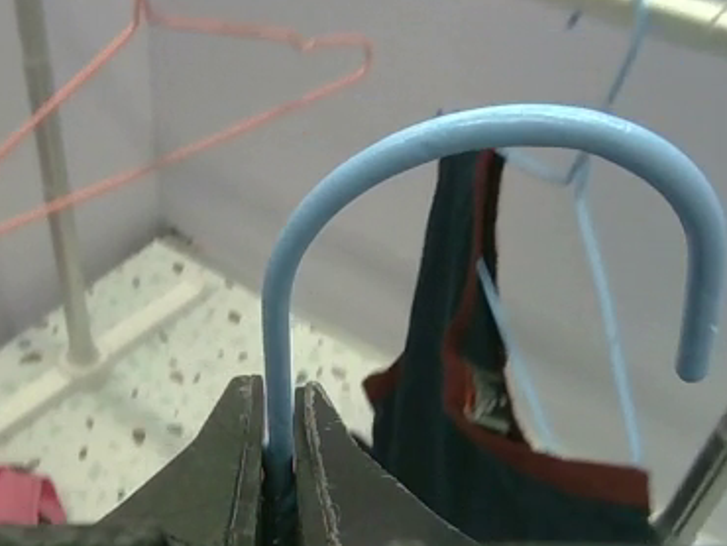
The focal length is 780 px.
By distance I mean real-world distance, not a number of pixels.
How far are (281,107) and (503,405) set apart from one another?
477 millimetres

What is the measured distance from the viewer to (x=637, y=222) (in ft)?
2.25

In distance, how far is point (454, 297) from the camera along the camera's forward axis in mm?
517

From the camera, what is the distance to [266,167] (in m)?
0.91

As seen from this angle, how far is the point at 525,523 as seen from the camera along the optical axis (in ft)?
1.41

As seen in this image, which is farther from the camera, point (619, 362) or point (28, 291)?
point (28, 291)

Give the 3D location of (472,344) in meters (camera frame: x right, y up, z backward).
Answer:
(0.067, -0.045, -0.490)

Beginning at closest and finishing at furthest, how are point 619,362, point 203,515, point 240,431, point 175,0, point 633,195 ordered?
point 203,515 → point 240,431 → point 633,195 → point 619,362 → point 175,0

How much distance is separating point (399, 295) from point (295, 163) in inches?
7.49

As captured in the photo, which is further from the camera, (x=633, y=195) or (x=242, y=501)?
(x=633, y=195)

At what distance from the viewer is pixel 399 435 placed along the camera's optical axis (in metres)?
0.61

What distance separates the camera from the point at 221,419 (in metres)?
0.11

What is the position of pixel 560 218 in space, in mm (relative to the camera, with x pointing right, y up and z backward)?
(178, 49, -727)

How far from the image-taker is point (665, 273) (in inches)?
27.31

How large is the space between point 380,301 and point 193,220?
294 mm

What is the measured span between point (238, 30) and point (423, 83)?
0.677 feet

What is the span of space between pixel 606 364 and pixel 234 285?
0.45m

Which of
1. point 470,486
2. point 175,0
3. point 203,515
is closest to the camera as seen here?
point 203,515

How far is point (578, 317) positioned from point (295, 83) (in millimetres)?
373

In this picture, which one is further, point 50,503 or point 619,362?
point 619,362

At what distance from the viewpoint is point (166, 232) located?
1.07 meters

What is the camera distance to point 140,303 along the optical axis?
93.3 cm

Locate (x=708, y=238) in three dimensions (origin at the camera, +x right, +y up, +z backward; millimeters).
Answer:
(45, 4, -107)
